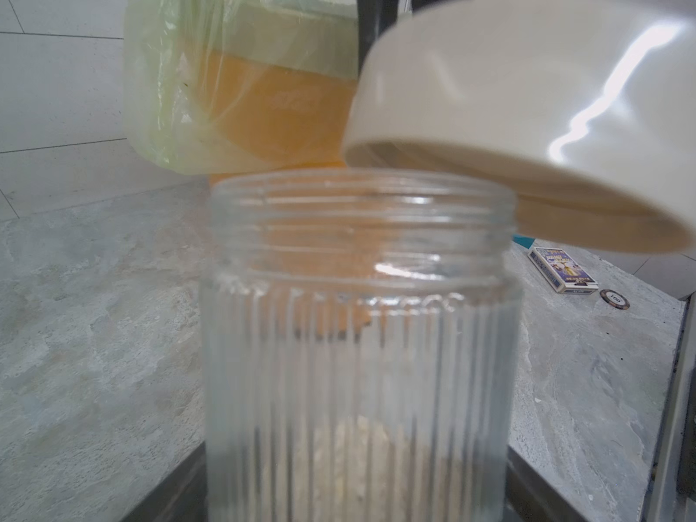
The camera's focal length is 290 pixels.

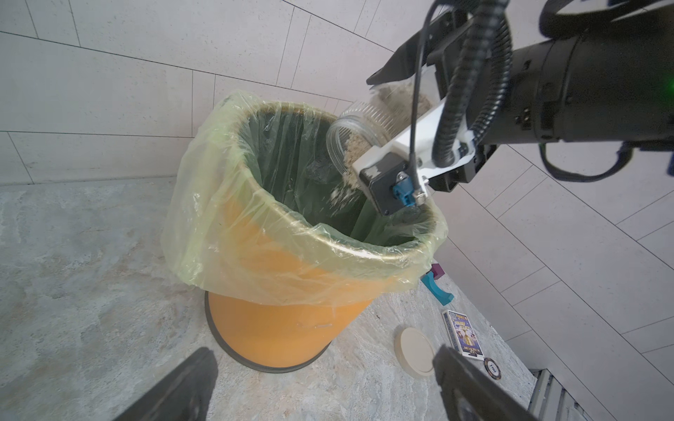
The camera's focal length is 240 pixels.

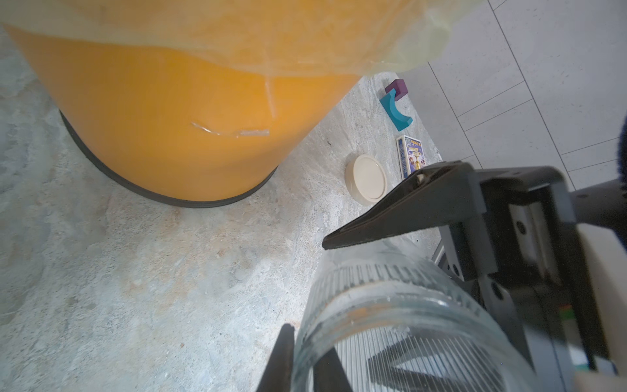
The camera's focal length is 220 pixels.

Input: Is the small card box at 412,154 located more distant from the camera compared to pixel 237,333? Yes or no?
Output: yes
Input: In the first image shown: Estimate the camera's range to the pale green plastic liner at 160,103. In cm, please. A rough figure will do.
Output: 20cm
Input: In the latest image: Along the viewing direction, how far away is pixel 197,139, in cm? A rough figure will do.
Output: 11cm
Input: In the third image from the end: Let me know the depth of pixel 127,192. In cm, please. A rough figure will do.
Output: 51cm
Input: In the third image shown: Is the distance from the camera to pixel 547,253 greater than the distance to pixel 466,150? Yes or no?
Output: no
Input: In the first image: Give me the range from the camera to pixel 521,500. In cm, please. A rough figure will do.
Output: 6cm
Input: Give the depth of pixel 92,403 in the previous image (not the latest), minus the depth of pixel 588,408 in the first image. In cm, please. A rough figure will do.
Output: -5cm
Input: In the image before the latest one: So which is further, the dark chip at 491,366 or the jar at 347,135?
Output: the dark chip
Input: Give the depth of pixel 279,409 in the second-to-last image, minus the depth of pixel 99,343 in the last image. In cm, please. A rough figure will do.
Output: 13cm
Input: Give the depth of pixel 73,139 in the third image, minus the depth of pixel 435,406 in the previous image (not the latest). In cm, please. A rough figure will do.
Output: -20cm
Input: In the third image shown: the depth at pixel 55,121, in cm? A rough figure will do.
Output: 19cm
